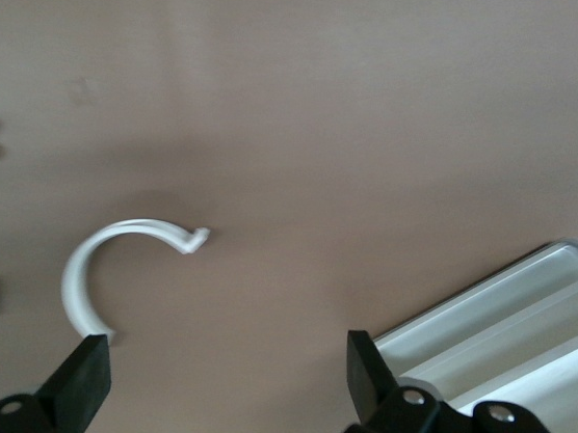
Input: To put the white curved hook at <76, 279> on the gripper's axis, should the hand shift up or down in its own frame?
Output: down
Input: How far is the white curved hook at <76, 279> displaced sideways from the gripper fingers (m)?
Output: left: 0.191 m
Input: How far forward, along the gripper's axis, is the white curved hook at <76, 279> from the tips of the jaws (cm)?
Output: 27.9 cm
